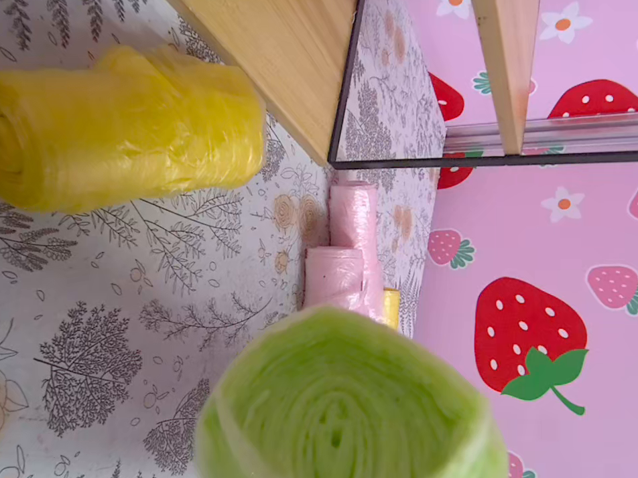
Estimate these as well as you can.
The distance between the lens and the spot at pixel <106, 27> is 24.0 centimeters.
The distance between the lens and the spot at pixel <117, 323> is 24.6 centimeters.
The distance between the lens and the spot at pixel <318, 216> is 42.9 centimeters.
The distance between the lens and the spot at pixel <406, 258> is 65.4 centimeters.
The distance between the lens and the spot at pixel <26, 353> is 20.5 centimeters.
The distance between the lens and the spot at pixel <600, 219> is 68.1 centimeters.
